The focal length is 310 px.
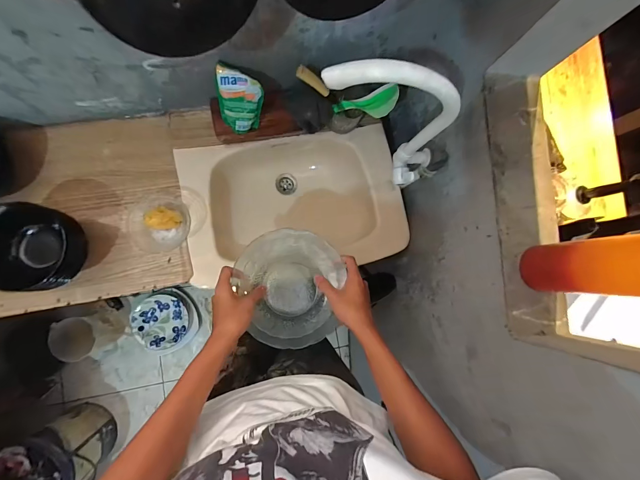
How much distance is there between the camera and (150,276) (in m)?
0.671

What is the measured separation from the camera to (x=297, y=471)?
1.047ft

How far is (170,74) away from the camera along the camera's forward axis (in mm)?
588

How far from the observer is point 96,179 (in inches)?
26.46

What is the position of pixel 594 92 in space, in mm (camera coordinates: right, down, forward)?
(825, -442, 934)

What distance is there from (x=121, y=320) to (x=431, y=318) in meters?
1.338

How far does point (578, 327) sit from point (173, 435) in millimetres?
978

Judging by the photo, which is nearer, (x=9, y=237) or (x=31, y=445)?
(x=9, y=237)

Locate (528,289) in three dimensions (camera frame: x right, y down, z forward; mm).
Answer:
(310, 74, 462)

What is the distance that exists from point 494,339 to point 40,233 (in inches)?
31.91

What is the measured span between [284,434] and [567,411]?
32.1 centimetres

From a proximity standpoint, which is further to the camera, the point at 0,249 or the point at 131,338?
the point at 131,338

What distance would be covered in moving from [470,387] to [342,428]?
11.66 inches

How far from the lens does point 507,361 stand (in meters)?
0.446

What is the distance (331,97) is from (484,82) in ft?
0.979

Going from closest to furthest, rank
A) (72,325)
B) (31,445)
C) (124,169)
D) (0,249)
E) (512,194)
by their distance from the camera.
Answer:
(512,194) < (0,249) < (124,169) < (31,445) < (72,325)

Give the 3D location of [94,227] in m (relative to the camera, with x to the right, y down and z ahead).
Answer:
(-0.484, -0.027, 0.664)

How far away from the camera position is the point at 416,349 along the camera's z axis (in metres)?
0.740

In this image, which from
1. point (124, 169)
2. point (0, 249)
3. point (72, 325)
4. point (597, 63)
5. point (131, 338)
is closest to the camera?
point (0, 249)

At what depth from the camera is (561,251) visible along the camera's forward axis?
0.415 metres

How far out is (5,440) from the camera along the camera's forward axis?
1272 mm

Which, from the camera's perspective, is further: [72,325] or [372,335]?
[72,325]

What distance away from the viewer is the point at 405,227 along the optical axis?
2.538 ft
